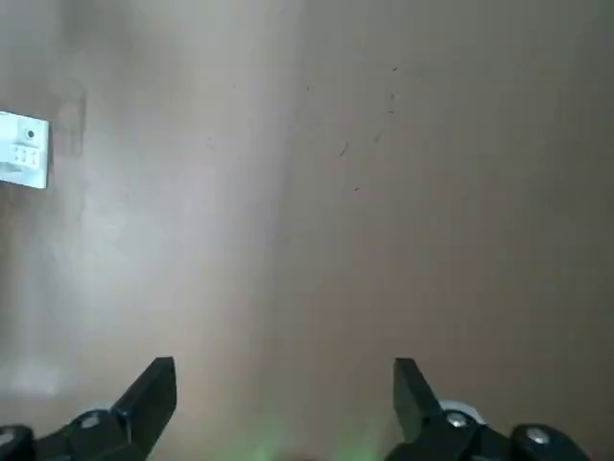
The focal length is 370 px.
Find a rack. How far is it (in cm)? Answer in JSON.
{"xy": [24, 163], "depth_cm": 53.8}
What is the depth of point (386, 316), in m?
0.60
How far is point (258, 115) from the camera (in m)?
0.53
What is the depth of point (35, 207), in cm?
56.3
